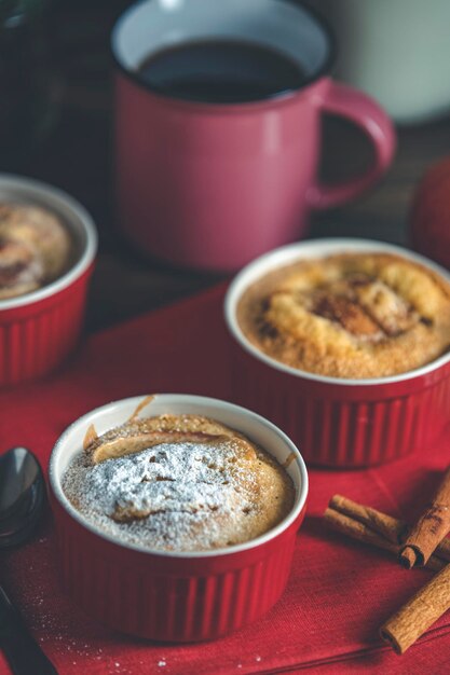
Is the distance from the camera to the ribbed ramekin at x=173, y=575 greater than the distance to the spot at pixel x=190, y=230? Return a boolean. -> false
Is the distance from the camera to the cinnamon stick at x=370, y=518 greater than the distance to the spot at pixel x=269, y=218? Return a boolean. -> false
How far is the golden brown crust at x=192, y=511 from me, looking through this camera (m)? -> 0.596
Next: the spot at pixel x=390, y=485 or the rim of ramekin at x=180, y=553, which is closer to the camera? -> rim of ramekin at x=180, y=553
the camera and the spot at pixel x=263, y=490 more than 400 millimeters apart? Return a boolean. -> true
